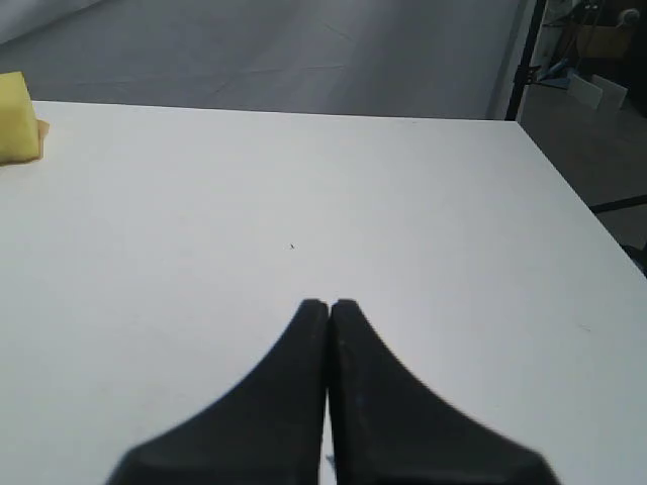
The camera sees point (306, 103) at a depth of 1200 mm.
For point (587, 136) versus point (494, 353), the deeper object is point (587, 136).
Of point (513, 112) and point (276, 376), the camera is closer to point (276, 376).
